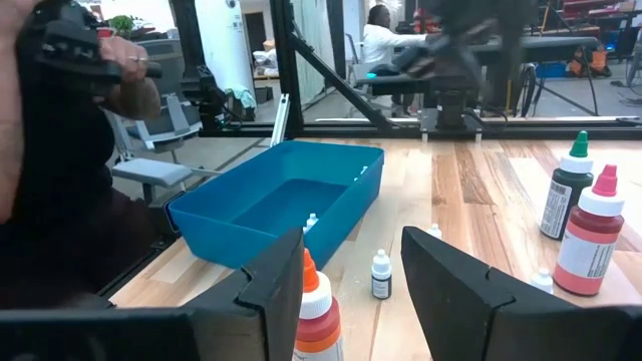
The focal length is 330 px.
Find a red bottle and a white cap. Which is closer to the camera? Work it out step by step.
Red bottle: pixel (596, 221), depth ≈ 26.2 cm
White cap: pixel (382, 267), depth ≈ 29.9 cm
Compare the depths: 26.2 < 29.9
Answer: red bottle
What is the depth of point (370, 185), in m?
0.447
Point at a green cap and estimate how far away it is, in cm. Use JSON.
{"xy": [578, 151], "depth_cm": 33.0}
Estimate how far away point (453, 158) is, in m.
0.600
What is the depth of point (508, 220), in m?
0.409
